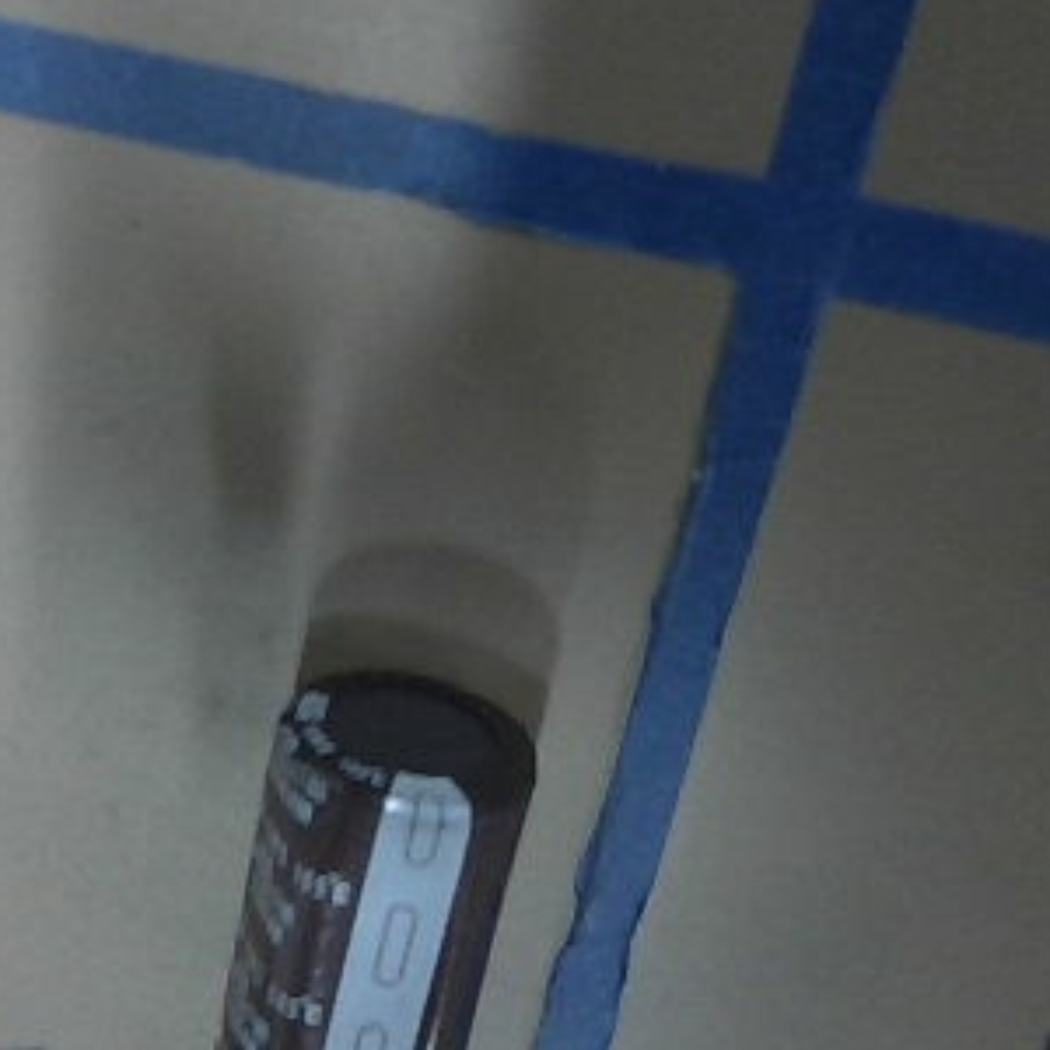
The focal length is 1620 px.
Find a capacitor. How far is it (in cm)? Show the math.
Location: (393, 792)
Edge pixels: (247, 894), (488, 954)
Size in the image = sqrt((488 - 247)**2 + (954 - 894)**2) = 248 px
True size ~ 2.8 cm
Depth = focal length * true size / size in the image = 1620 * 2.8 / 248 = 18.3 cm
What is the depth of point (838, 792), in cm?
19.7
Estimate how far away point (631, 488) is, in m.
0.187
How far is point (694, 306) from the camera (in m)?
0.179
